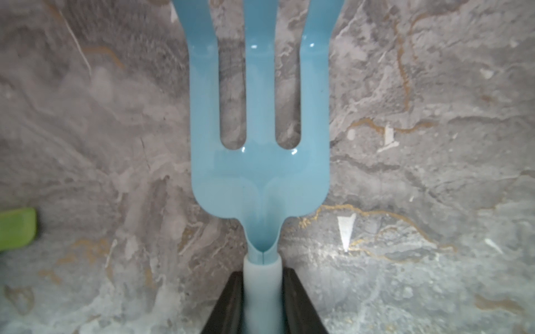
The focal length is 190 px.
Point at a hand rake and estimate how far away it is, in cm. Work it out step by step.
Pixel: (261, 173)
Opposite edges: (191, 167), (329, 167)
Size in the image = 329 - 191 = 138 px
Physical size ≈ 6.6 cm
Depth = focal length * physical size / size in the image = 190 * 6.6 / 138 = 9.1 cm
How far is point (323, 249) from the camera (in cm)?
9.6
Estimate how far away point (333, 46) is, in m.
0.088
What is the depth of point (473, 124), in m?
0.094
